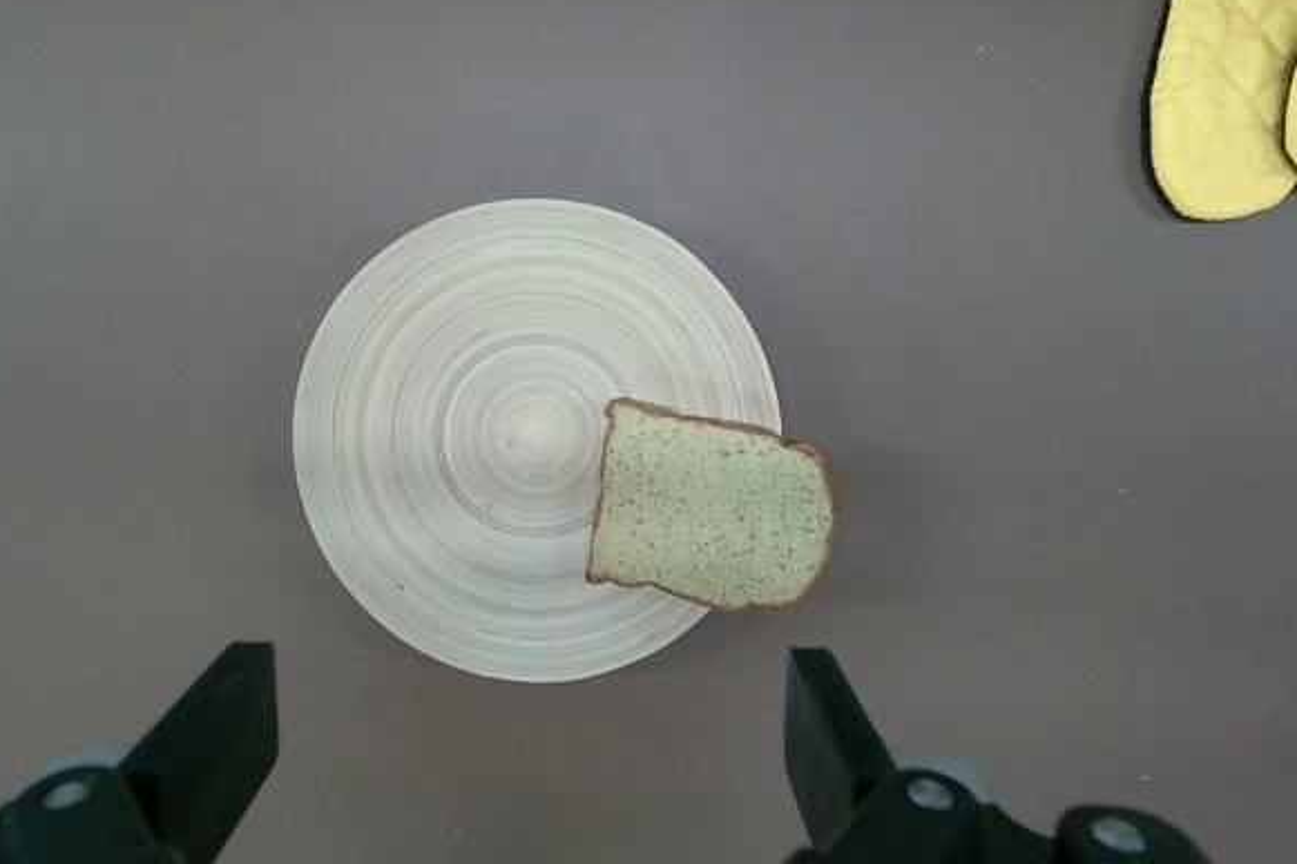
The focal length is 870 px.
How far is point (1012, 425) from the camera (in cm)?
55.6
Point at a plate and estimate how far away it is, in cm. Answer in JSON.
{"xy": [465, 362], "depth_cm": 55.4}
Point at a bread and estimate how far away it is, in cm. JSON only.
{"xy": [713, 507], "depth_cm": 51.4}
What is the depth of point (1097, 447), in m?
0.56
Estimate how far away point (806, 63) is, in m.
0.55
